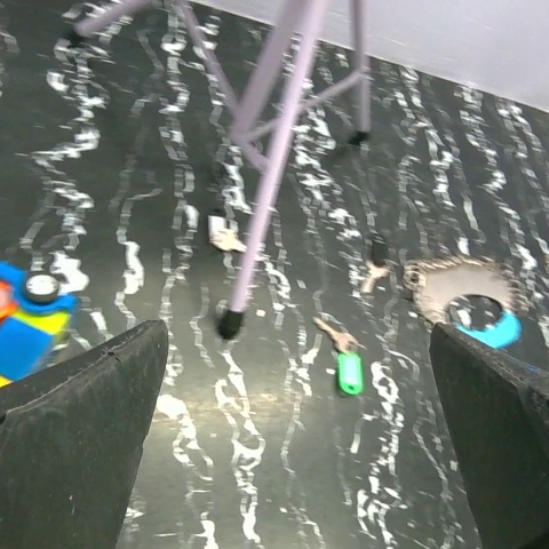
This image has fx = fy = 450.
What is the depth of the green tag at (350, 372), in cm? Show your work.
Actual size ≈ 4.0 cm
Edges: (350, 353), (350, 394)
Apparent size = 394 - 353 = 41 px
Depth = focal length * actual size / apparent size = 450 * 4.0 / 41 = 43.9 cm
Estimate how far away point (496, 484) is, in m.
0.10
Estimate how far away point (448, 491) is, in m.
0.45
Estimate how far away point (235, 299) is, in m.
0.40
